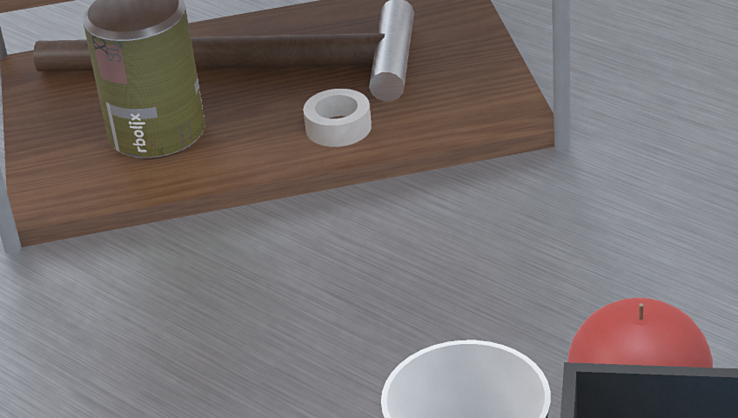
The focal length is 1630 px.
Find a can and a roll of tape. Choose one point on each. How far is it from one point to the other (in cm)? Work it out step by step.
Can: pixel (145, 76), depth ≈ 116.2 cm
Roll of tape: pixel (337, 127), depth ≈ 119.3 cm
Gap across the image ≈ 14.1 cm
Depth gap = 119.3 - 116.2 = 3.1 cm
Straight-line distance = sqrt(gap across the image^2 + depth gap^2) = sqrt(14.1^2 + 3.1^2) = 14.4 cm
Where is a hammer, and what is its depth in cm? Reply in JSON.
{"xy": [281, 51], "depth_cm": 128.0}
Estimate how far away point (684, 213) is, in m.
1.130
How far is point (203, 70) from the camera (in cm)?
130.4
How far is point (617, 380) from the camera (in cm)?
83.8
